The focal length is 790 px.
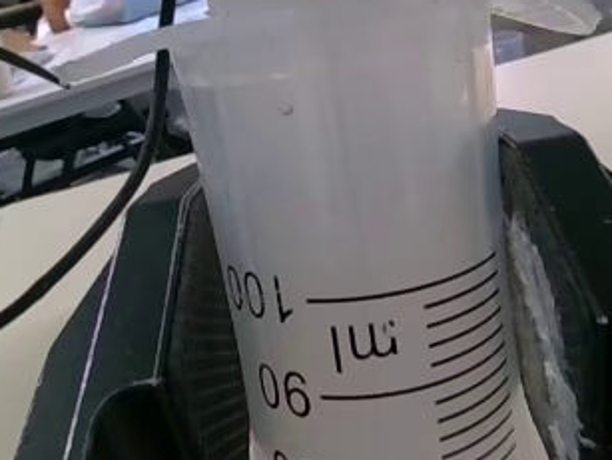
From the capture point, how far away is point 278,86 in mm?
73

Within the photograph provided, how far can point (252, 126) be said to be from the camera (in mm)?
76

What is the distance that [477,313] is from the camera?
0.269 ft

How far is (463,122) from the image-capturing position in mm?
77

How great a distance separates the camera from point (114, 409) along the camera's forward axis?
64mm

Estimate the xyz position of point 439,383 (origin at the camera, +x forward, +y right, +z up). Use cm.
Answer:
(8.1, 1.3, -1.5)

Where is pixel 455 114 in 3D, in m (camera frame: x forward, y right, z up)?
(0.076, 0.015, 0.011)

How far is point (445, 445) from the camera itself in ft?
0.28

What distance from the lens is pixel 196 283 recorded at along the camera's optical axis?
7.7 cm

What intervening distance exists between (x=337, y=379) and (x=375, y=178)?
0.02 metres

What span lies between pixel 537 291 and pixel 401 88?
0.02 meters

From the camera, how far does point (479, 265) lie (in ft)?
0.27

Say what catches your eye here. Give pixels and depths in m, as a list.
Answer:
- syringe [357, 253]: 0.076 m

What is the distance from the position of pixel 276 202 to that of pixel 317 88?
0.47 inches
